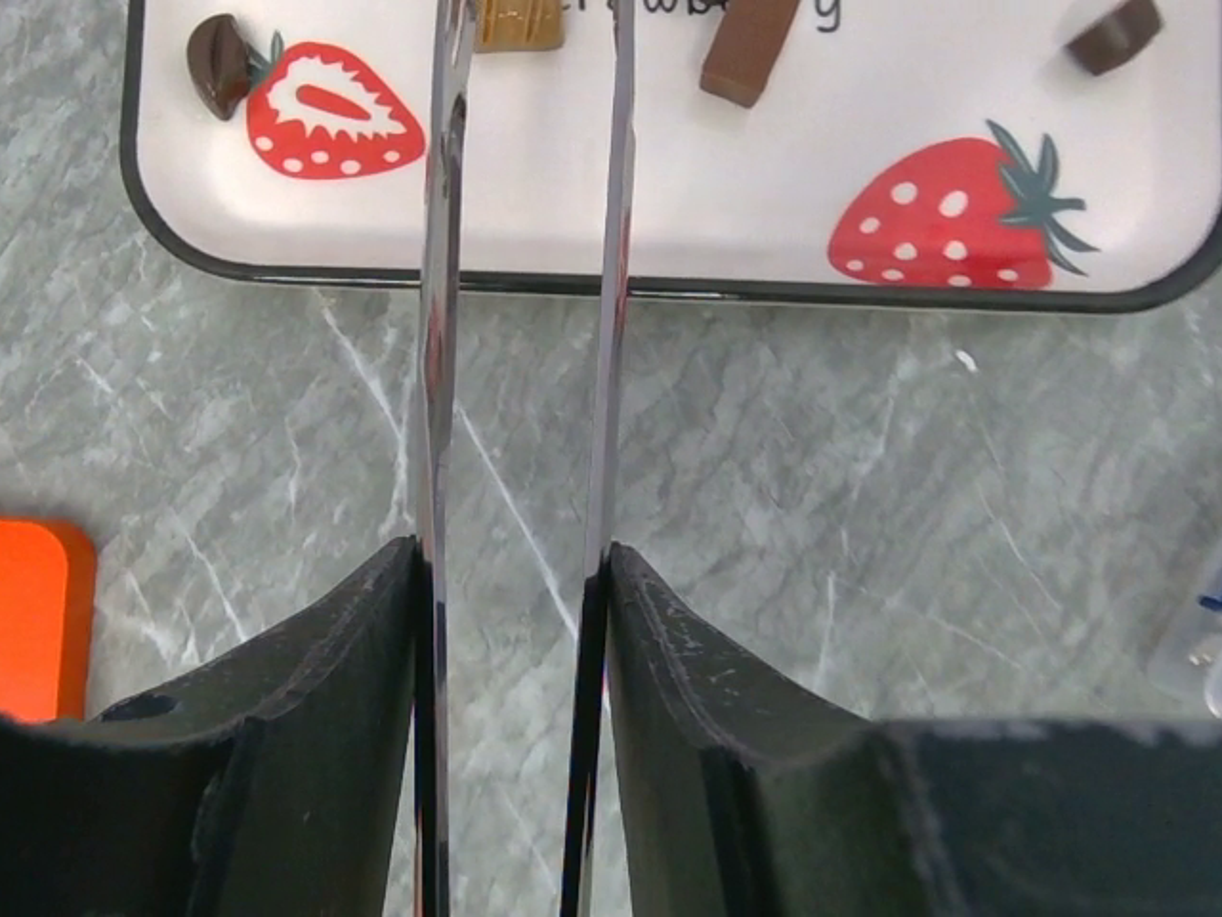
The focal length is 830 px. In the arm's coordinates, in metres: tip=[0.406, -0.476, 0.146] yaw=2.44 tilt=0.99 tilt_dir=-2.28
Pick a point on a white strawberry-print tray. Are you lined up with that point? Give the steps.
White strawberry-print tray: pixel (942, 172)
Spot straight below the gripper: (528, 556)
Offset right in the image ≈ 0.134 m
Offset up in the image ≈ 0.126 m
Image right, in the arm's axes = (cos(yaw), sin(yaw)) = (cos(2.44), sin(2.44)) = (-0.764, 0.645)
Image up, in the arm's axes = (-sin(yaw), cos(yaw)) = (-0.645, -0.764)
Move = offset right × image right + offset up × image up = 0.134 × (-0.764, 0.645) + 0.126 × (-0.645, -0.764) = (-0.184, -0.010) m
Goal = tip + move = (0.406, -0.476) + (-0.184, -0.010) = (0.222, -0.486) m
Distance to move = √((-0.184)² + (-0.010)²) = 0.184 m
Lined up (within 0.02 m)? 0.184 ≥ 0.02, so no
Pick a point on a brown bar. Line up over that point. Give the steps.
Brown bar: pixel (745, 62)
Spot straight below the gripper: (528, 556)
Offset right in the image ≈ 0.066 m
Offset up in the image ≈ 0.156 m
Image right, in the arm's axes = (cos(yaw), sin(yaw)) = (cos(2.44), sin(2.44)) = (-0.764, 0.645)
Image up, in the arm's axes = (-sin(yaw), cos(yaw)) = (-0.645, -0.764)
Move = offset right × image right + offset up × image up = 0.066 × (-0.764, 0.645) + 0.156 × (-0.645, -0.764) = (-0.151, -0.077) m
Goal = tip + move = (0.406, -0.476) + (-0.151, -0.077) = (0.255, -0.553) m
Distance to move = √((-0.151)² + (-0.077)²) = 0.169 m
Lined up before the move (within 0.02 m)? 0.169 ≥ 0.02, so no
